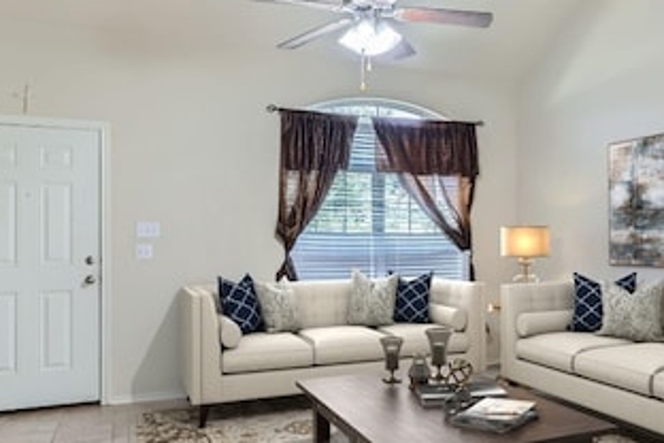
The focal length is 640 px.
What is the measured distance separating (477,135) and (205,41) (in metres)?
2.53

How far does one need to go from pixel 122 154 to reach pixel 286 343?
6.27 feet

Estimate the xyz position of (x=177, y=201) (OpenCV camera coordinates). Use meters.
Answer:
(-1.16, -0.15, 5.13)

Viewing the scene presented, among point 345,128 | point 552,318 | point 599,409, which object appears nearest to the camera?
point 599,409

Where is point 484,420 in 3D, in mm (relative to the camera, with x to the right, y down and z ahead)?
(644, 834, 2593)

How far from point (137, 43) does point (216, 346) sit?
7.90ft

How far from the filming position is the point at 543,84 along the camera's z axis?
222 inches

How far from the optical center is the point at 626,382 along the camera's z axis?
3.38 meters

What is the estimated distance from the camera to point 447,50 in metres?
5.49

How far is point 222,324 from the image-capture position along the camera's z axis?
14.3 ft

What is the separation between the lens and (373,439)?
253cm

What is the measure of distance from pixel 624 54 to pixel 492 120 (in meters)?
1.51

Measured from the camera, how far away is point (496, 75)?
593 centimetres

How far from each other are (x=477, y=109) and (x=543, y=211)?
1.16 meters

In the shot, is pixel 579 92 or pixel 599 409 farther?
pixel 579 92

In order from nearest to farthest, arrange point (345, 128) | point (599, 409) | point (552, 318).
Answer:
1. point (599, 409)
2. point (552, 318)
3. point (345, 128)

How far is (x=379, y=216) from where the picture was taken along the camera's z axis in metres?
5.71

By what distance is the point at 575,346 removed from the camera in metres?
3.96

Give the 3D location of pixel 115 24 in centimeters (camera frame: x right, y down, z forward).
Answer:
(-155, -144, 494)

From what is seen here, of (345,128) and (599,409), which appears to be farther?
(345,128)

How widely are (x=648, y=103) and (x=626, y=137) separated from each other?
305 millimetres

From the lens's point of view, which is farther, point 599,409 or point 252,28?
point 252,28

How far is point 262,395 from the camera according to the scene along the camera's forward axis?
4.35 meters
